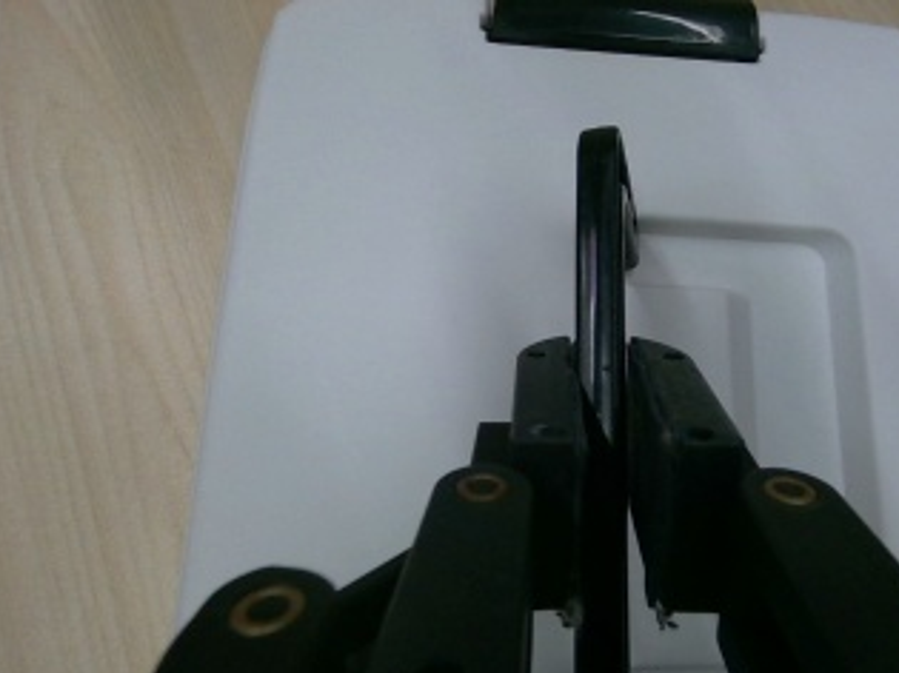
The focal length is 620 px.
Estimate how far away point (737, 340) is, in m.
0.141
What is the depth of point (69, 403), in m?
0.150
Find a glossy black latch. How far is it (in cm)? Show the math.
Location: (697, 29)
Edge pixels: (486, 31), (757, 31)
Size in pixels = 757 − 486 = 271 px
True size ≈ 6.8 cm
Depth = focal length × true size / size in pixels = 620 × 6.8 / 271 = 15.6 cm
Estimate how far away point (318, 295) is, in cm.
13.3
